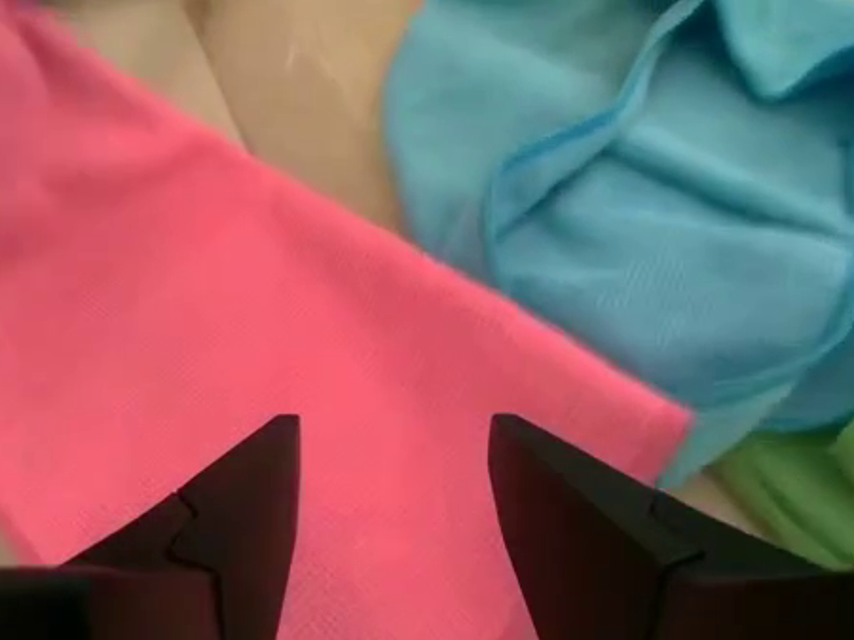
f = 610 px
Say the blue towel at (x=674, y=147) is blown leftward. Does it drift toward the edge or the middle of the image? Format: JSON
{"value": "the middle"}
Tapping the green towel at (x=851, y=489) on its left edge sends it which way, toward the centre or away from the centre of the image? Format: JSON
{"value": "away from the centre"}
